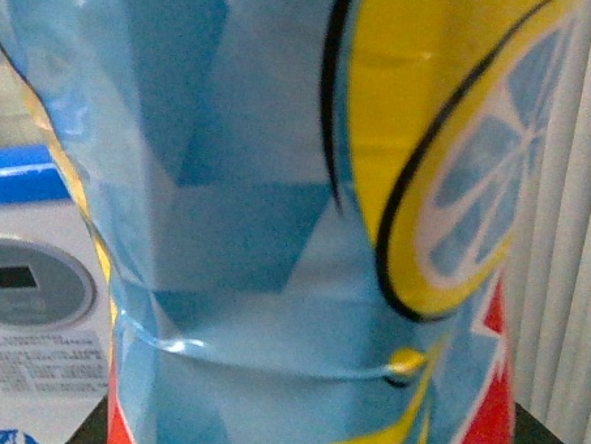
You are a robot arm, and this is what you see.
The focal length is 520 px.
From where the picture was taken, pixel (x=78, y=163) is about 2.3 inches away.
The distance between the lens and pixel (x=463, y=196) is 2.5 inches.
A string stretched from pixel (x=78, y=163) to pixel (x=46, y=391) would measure 12.0 inches.
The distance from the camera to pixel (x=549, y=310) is 22.2 inches.
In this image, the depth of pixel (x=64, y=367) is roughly 11.8 inches.
